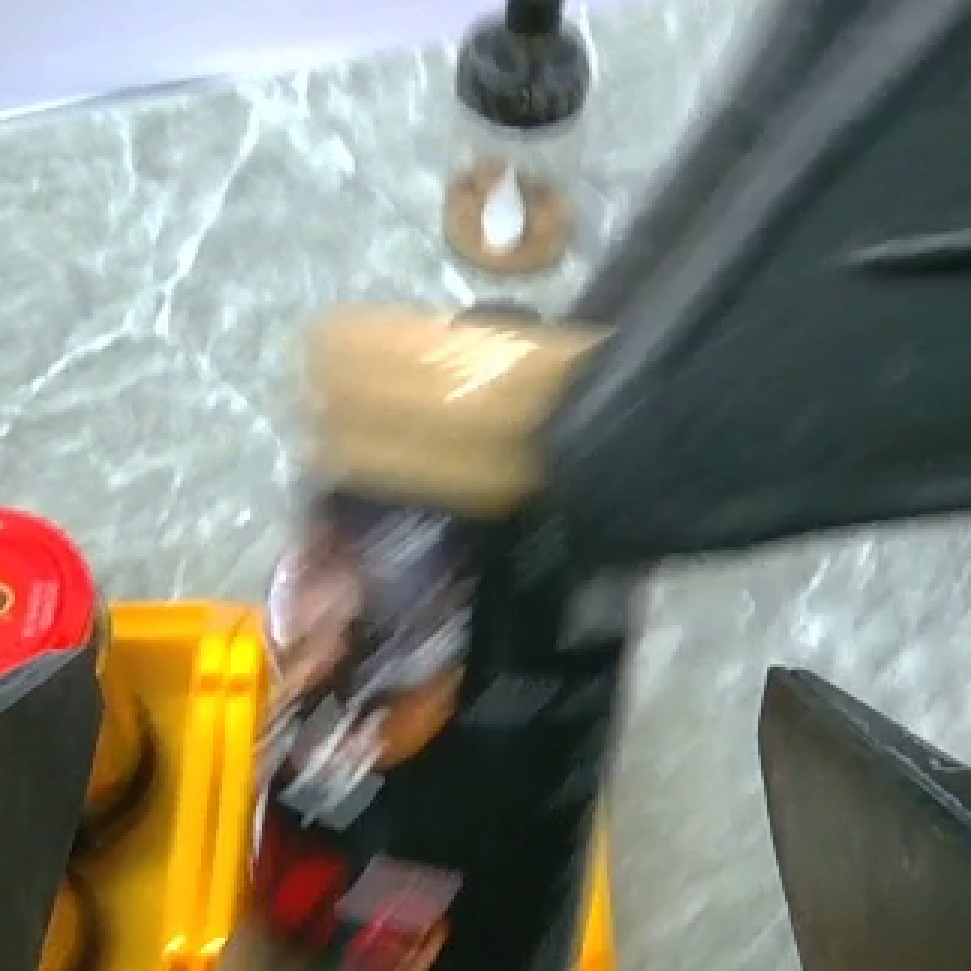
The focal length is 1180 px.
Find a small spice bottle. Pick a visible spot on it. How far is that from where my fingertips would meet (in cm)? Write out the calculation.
Where the fingertips would meet: pixel (426, 689), depth ≈ 14.9 cm
Small spice bottle: pixel (521, 58), depth ≈ 50.4 cm
Forward = object depth - fingertip depth = 50.4 - 14.9 = 35.5 cm
Right of the fingertips ≈ 2.6 cm
Down from the fingertips ≈ -22.8 cm
Distance = √(forward² + right² + down²) = √(35.5² + 2.6² + (-22.8)²) = 42.3 cm
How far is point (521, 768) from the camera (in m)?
0.109
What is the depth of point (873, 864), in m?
0.107
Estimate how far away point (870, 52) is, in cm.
10.1
